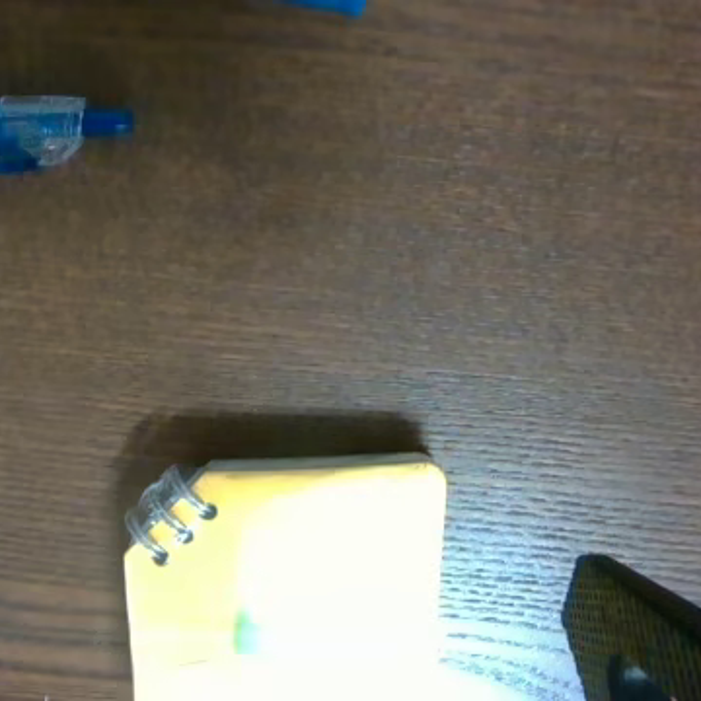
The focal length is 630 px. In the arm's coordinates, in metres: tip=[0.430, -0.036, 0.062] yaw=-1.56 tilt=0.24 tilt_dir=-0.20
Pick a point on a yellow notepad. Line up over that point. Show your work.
Yellow notepad: pixel (283, 555)
Spot straight below the gripper: (253, 431)
Error right in the picture ~ 0.007 m
Error up in the picture ~ -0.027 m
Picture right, in the arm's axes = (cos(yaw), sin(yaw)) = (cos(-1.56), sin(-1.56)) = (0.011, -1.000)
Picture up, in the arm's axes = (-sin(yaw), cos(yaw)) = (1.000, 0.011)
Move = error right * picture right + error up * picture up = 0.007 * (0.011, -1.000) + (-0.027) * (1.000, 0.011) = (-0.027, -0.007) m
Goal = tip + move = (0.430, -0.036) + (-0.027, -0.007) = (0.403, -0.043) m
Length of the move = sqrt((-0.027)**2 + (-0.007)**2) = 0.028 m
Already lined up (within 0.02 m)? 0.028 >= 0.02, so no
